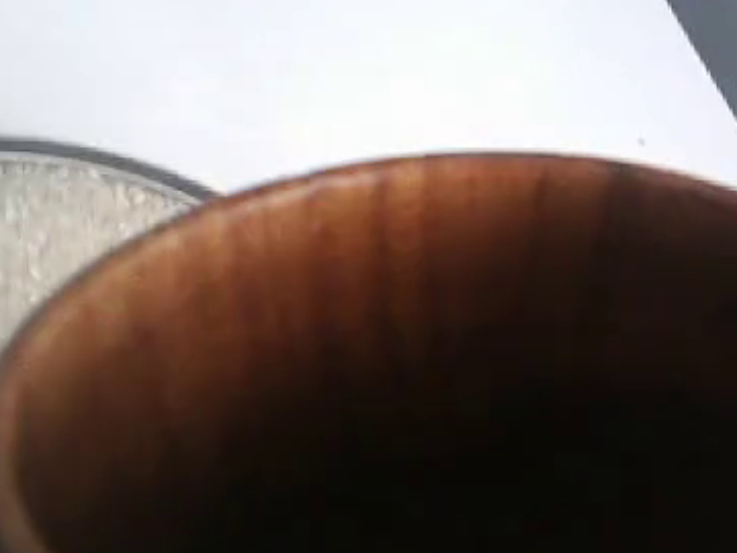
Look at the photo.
Looking at the spot at (521, 386) and the spot at (435, 101), the one further back is the spot at (435, 101).
Going straight from the spot at (500, 302) to the spot at (347, 23) covers 361 mm.
The depth of the spot at (89, 74) is 396 mm.
The distance of the spot at (89, 74) from the spot at (494, 332) is about 315 mm.
Along the camera's viewing axis, the spot at (494, 332) is 117 mm out.
Relative to the camera, the spot at (500, 302) sits at a depth of 115 mm.
The distance from the spot at (525, 48) to the spot at (521, 386) is 394 mm.
Measured from the camera, the spot at (347, 23) is 456 mm away.
